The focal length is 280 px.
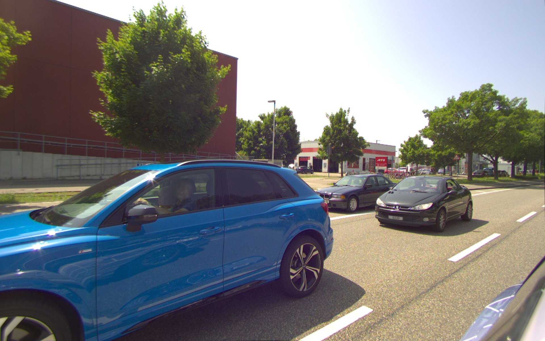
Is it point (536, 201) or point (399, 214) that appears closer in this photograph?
point (399, 214)

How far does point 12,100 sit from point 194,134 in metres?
15.1

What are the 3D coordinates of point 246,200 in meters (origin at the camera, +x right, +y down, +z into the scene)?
(-0.33, 0.47, 4.07)

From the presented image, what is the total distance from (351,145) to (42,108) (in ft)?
98.6

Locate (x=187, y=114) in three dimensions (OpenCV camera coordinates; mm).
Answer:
(-3513, -2203, 12227)

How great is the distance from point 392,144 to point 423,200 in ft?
234

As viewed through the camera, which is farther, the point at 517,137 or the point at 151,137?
the point at 517,137

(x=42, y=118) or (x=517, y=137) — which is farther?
(x=517, y=137)

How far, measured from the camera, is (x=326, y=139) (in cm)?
3494

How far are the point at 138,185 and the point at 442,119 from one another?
34887 mm

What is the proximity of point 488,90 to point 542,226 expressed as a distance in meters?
30.6

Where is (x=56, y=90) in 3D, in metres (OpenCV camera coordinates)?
(-15.07, -5.24, 19.98)

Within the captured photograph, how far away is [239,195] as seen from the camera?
4.04 meters

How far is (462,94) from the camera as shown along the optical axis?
3191 cm

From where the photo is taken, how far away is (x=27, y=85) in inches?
748

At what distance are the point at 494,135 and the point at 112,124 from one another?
37.3 metres

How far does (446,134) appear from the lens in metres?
31.4

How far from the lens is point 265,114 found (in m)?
39.5

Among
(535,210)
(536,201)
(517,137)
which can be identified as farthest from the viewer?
(517,137)

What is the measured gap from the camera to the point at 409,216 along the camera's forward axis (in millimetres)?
7142

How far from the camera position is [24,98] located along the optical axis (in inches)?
744

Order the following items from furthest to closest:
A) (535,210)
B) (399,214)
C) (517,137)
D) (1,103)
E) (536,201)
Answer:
(517,137), (1,103), (536,201), (535,210), (399,214)

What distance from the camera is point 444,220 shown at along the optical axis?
7.06 m
